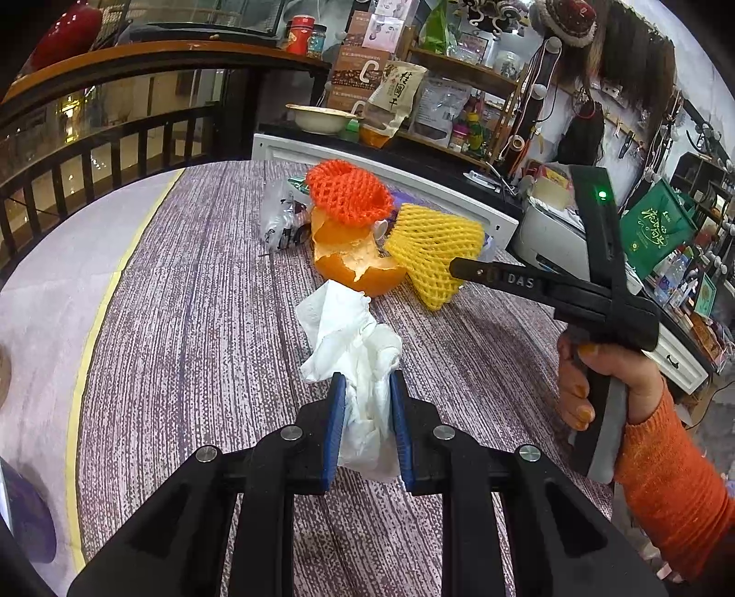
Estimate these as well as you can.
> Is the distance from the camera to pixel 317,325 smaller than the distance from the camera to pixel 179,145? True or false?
True
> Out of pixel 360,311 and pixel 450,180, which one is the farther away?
Pixel 450,180, it's more distant.
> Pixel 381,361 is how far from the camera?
That's 134 millimetres.
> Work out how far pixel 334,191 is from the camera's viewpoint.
Depth: 226 millimetres.
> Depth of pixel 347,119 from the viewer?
About 648 millimetres from the camera.
